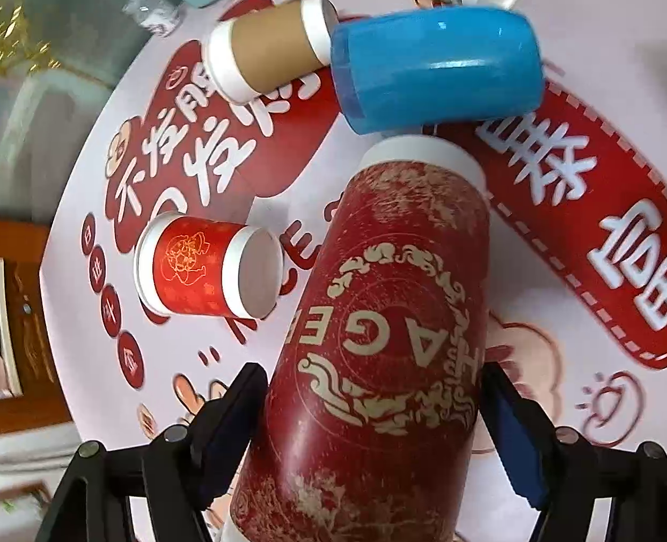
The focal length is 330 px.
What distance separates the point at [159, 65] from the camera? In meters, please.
0.335m or so.

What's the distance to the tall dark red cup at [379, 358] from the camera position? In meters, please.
Close to 0.081m.

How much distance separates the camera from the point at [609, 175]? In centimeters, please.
The camera is 13.2cm from the point at [609, 175].

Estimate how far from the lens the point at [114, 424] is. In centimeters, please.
It's 32.5cm away.

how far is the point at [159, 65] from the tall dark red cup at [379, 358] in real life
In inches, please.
They're about 18.3in apart.

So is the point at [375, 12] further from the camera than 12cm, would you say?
yes

